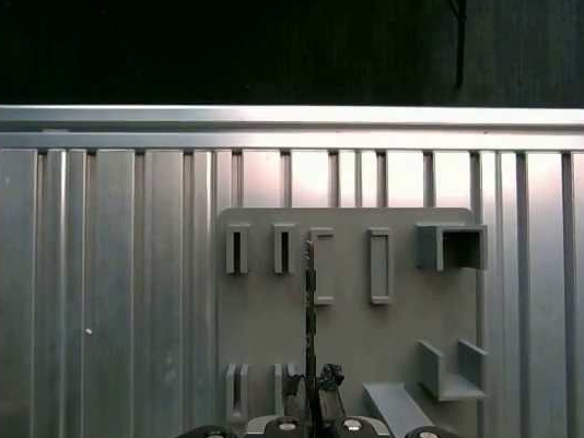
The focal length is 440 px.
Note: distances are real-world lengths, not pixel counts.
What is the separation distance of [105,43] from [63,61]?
0.402ft

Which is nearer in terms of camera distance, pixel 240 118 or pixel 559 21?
pixel 240 118

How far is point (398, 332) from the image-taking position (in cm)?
35.0

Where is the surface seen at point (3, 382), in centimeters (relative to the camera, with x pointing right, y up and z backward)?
(-23.1, -13.2, -34.0)

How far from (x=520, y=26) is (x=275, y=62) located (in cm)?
70.3

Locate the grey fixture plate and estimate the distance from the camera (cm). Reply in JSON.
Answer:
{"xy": [349, 321], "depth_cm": 34.8}

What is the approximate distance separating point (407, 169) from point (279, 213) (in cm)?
11.2

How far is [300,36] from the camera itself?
1.179 meters

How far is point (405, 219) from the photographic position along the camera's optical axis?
0.353m

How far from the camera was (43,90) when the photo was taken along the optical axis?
1.140 metres

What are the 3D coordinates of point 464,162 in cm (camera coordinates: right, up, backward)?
(14.3, 4.7, -36.3)

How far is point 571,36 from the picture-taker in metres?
1.232

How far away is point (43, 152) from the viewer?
1.137ft

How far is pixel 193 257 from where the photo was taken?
349 mm

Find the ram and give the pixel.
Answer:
[311, 294]

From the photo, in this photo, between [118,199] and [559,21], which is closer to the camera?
[118,199]

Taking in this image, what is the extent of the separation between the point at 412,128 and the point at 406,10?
3.287 ft

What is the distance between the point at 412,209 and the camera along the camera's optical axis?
0.354 meters

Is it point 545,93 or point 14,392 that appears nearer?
point 14,392
